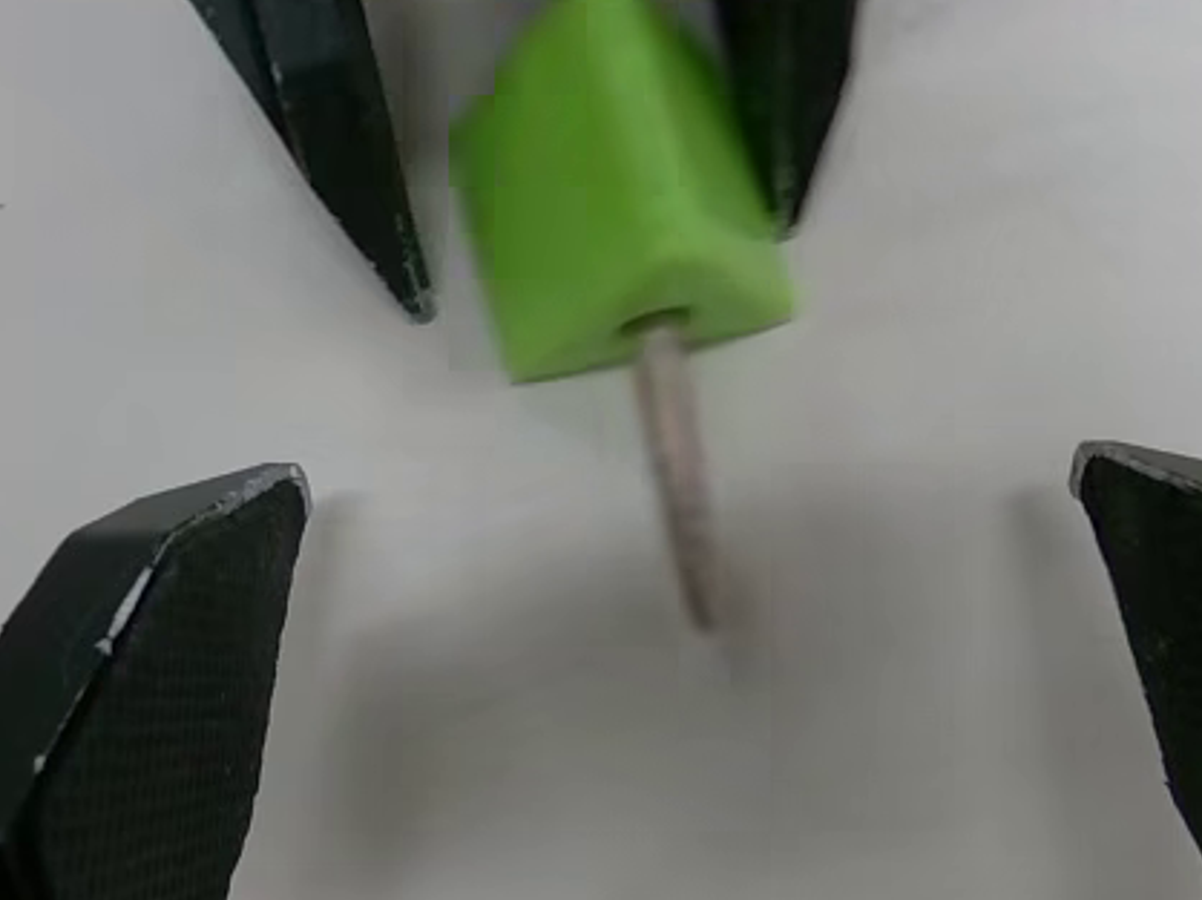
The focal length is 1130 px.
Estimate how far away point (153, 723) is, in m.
0.070
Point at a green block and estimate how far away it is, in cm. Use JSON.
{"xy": [616, 202], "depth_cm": 10.0}
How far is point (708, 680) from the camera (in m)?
0.110
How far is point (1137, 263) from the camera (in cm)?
12.0
